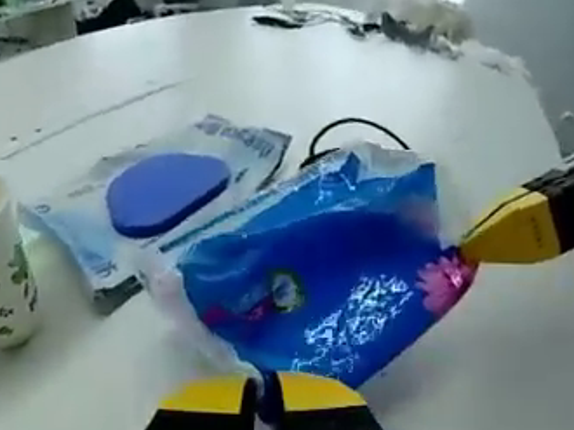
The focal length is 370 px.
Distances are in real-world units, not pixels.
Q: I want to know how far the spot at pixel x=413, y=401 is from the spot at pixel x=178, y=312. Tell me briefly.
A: roughly 13.3 centimeters
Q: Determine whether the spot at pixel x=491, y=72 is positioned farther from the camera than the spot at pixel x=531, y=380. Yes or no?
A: yes
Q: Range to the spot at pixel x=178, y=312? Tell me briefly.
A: The spot at pixel x=178, y=312 sits about 12.0 centimeters away.
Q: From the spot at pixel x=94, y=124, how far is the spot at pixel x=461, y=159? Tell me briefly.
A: It comes to 43.7 centimeters.
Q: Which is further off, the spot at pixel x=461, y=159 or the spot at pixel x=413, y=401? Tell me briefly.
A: That would be the spot at pixel x=461, y=159.
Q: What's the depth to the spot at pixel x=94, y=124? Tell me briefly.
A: The camera is 38.0 centimeters from the spot at pixel x=94, y=124.
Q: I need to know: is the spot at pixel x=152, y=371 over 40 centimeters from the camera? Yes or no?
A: no
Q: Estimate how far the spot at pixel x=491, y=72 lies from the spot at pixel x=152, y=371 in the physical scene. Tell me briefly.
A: roughly 116.2 centimeters
